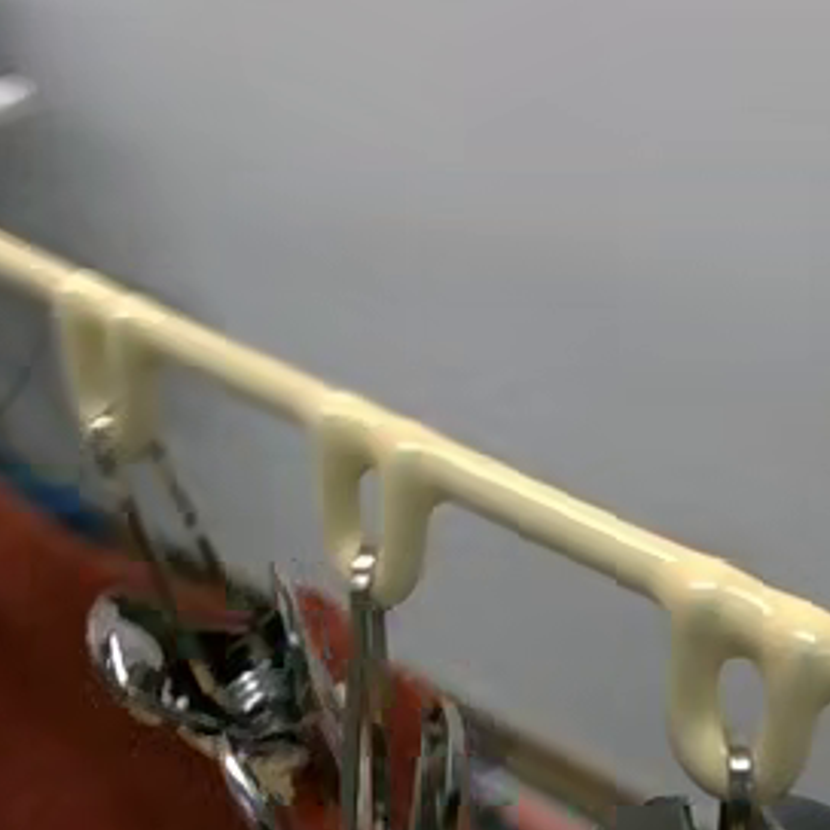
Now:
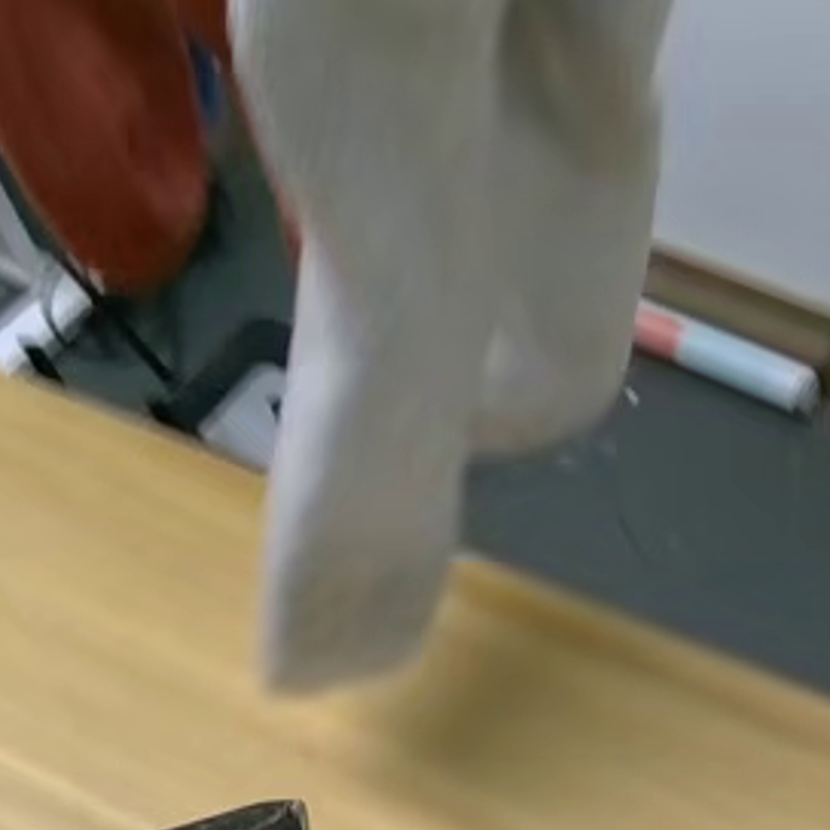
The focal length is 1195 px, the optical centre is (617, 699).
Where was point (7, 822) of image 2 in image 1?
out of view
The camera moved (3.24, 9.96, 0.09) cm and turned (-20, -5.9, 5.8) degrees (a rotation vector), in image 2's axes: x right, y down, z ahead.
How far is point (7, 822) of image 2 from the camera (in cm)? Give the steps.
Same point in image 1: out of view, so can't triangulate
Depth by eye ~ 26.2 cm
